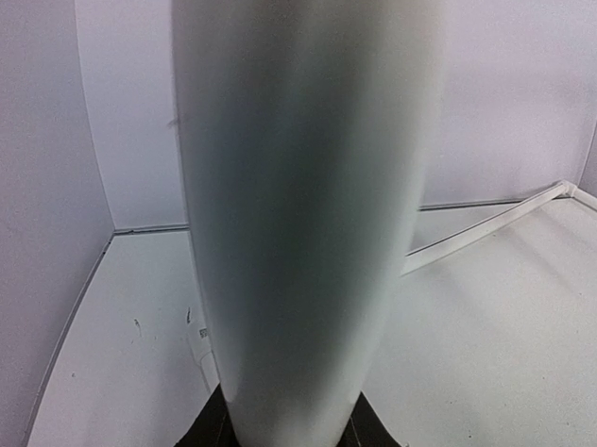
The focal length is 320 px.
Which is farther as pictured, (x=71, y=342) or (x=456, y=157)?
(x=456, y=157)

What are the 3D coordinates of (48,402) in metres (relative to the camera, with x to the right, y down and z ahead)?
(-0.246, 0.180, 0.217)

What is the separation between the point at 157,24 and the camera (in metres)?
0.368

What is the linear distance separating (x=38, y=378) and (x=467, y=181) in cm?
76.4

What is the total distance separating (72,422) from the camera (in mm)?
207

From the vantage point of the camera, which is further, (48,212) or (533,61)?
(533,61)

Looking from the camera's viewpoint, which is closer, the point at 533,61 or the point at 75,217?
the point at 75,217

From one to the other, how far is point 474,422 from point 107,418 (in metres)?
0.330

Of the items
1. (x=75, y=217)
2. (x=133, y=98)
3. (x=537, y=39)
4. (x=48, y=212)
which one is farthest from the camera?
(x=537, y=39)

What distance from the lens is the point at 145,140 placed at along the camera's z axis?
0.455 metres

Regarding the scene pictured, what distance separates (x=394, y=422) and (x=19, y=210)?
16.70 inches

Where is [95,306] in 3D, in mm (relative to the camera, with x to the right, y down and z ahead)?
(-254, 107, 340)

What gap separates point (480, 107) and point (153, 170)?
59.2cm

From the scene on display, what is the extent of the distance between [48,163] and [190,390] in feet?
1.040

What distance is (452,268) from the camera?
41.2 cm

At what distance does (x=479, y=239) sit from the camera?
0.472 m

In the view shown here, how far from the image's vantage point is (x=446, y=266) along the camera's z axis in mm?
416

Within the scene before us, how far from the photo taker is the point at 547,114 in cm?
54.0

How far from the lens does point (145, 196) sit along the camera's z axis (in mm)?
501

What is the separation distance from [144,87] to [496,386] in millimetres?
582

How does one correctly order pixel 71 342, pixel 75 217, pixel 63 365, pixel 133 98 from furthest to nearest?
pixel 133 98, pixel 75 217, pixel 71 342, pixel 63 365

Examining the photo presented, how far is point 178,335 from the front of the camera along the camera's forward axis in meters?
0.316

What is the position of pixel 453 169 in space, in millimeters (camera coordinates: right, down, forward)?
(304, -105, 574)
